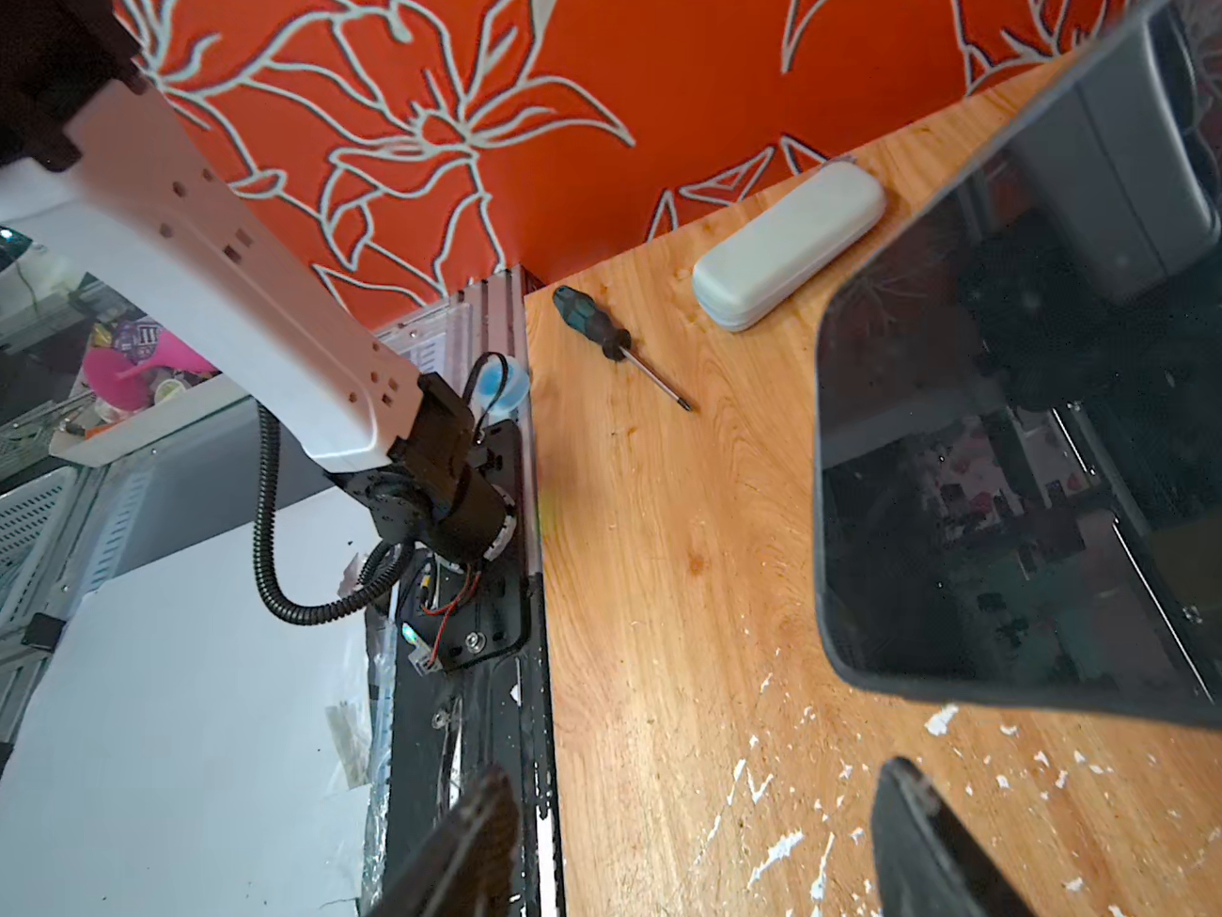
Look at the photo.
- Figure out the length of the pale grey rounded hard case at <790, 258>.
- 7.2 inches
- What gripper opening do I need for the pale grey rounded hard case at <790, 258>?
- 2.7 inches
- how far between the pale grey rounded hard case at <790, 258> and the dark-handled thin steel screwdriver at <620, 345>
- 6.5 inches
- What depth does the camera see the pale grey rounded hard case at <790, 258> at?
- 20.6 inches
